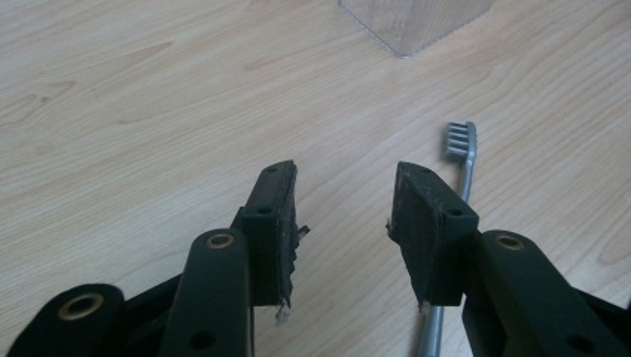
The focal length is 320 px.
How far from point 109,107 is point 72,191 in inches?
2.40

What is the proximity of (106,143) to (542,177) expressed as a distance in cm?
27.0

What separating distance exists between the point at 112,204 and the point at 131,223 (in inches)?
0.72

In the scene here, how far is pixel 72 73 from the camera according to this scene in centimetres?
22.7

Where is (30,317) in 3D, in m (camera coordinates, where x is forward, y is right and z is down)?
(0.159, -0.141, 0.069)

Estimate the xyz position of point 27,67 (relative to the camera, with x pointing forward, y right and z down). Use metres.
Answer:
(0.229, -0.205, -0.079)

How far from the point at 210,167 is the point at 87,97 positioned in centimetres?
10.6

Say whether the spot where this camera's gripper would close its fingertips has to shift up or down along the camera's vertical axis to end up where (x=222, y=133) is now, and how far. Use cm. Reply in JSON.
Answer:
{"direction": "up", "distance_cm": 3.7}

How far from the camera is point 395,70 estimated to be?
231 millimetres

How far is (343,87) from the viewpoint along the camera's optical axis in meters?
0.22

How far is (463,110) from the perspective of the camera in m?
0.22

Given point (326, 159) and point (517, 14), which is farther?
point (517, 14)

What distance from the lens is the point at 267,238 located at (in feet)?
0.25

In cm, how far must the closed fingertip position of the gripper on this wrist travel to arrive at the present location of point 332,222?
6.9

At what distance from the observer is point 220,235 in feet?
0.24

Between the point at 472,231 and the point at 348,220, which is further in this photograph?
the point at 348,220

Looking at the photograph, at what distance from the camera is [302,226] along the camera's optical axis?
177 millimetres

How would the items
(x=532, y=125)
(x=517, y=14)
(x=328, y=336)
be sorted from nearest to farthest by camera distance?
1. (x=328, y=336)
2. (x=532, y=125)
3. (x=517, y=14)

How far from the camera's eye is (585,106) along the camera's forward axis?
0.22 m

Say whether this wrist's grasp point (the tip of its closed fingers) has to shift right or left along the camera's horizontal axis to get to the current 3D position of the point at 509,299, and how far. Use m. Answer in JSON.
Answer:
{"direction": "right", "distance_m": 0.025}

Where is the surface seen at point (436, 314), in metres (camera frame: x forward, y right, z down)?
(0.154, 0.058, 0.065)

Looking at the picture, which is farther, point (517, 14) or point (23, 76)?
point (517, 14)

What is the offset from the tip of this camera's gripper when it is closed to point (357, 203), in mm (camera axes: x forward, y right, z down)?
(73, 15, 6)

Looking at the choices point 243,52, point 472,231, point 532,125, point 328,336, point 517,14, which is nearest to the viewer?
point 472,231

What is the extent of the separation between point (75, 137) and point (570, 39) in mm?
363

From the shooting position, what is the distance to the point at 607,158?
0.20 meters

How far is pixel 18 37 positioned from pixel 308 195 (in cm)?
25.4
